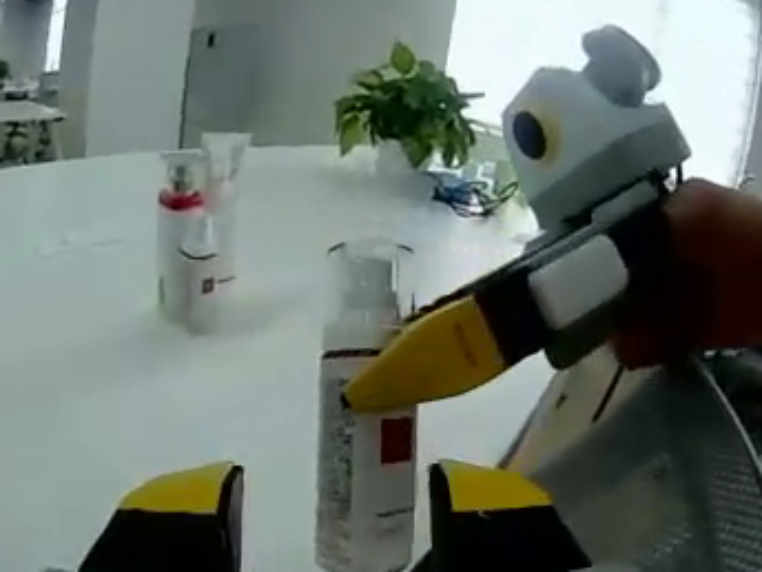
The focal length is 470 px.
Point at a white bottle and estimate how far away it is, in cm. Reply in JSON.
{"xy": [364, 446], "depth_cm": 14.1}
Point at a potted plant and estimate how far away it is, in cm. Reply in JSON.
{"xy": [404, 107], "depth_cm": 109.5}
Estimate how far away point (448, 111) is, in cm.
113.4
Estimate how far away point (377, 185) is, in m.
1.204
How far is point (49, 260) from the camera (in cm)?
53.1
